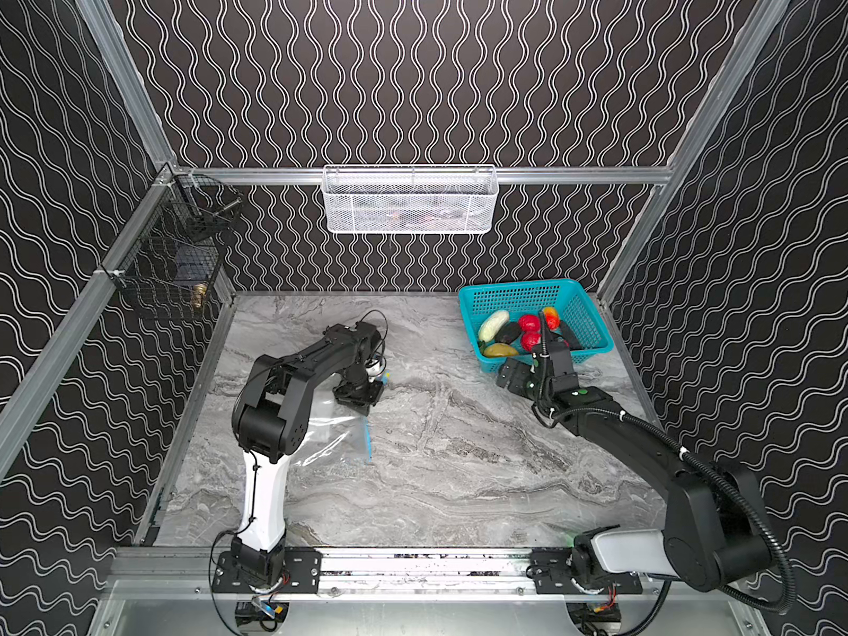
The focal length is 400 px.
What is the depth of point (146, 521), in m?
0.869
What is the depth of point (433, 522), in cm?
82.3
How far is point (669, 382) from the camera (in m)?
0.974
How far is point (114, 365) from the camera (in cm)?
76.7
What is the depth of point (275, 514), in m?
0.645
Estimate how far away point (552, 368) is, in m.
0.688
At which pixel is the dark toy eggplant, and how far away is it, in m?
(508, 334), 1.082 m
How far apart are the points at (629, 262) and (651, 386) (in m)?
0.355
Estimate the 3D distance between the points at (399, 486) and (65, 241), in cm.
76.5
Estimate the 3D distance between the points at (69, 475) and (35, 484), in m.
0.071
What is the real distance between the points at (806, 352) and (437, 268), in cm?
81.6
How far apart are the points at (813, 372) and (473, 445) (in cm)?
60.1
